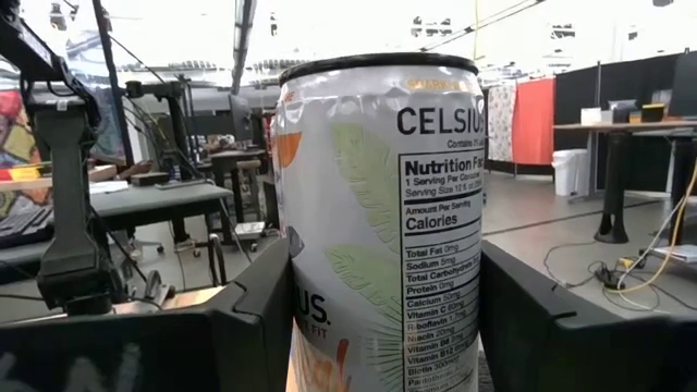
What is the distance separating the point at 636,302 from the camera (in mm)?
2068

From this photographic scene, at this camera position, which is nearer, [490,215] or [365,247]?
[365,247]

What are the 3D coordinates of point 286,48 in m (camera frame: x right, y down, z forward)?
(-0.889, -2.021, 4.728)

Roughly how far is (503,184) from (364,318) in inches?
227.50

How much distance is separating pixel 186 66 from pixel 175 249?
8.186 feet

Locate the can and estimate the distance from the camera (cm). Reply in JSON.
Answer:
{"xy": [380, 218], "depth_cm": 7.4}

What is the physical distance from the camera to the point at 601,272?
238.8 centimetres

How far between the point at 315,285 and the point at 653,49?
6144 mm

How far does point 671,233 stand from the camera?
8.495 feet

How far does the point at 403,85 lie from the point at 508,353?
62 millimetres

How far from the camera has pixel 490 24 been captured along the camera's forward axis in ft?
16.83

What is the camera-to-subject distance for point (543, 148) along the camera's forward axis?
5.11 m

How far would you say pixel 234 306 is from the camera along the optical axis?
0.06 metres

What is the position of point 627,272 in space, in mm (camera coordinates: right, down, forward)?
(1889, 516, 2375)

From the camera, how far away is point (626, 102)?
3.83 meters

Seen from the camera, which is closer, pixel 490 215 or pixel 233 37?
pixel 490 215

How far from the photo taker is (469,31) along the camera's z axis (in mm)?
5113

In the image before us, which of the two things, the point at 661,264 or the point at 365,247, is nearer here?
the point at 365,247
